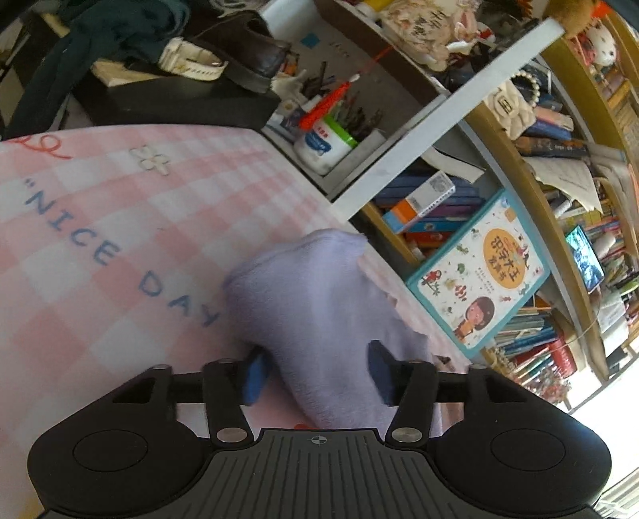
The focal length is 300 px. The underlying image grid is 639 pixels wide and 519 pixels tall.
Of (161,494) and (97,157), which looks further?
(97,157)

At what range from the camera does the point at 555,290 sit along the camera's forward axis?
64.6cm

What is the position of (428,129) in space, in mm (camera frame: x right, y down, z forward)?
(176, -238, 422)

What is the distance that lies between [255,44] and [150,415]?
44.5 centimetres

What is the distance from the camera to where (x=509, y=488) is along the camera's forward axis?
0.038 metres

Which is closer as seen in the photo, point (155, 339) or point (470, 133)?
point (155, 339)

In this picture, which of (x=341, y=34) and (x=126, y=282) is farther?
(x=341, y=34)

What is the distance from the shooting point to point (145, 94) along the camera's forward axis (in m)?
0.217

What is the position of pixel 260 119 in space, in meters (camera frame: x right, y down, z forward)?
(-0.101, -0.264, 0.450)

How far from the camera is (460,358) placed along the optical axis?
1.682 feet

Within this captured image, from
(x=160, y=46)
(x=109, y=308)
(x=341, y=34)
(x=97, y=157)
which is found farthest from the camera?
(x=341, y=34)

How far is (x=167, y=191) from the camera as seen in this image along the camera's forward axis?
18.8cm

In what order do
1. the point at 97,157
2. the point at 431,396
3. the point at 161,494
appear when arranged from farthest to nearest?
the point at 97,157
the point at 431,396
the point at 161,494

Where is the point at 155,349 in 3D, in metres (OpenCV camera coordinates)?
(-0.073, 0.033, 0.115)

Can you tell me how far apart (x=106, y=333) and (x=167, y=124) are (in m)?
0.241

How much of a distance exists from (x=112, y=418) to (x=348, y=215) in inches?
19.03

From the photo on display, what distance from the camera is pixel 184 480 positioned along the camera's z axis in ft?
0.143

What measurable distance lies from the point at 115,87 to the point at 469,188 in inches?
23.63

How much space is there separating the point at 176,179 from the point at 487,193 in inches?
22.42

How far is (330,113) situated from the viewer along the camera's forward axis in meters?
0.564

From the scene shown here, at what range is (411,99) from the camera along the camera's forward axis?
2.040 feet

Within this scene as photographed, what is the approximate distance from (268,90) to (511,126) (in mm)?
436

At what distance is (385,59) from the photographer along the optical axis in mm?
530
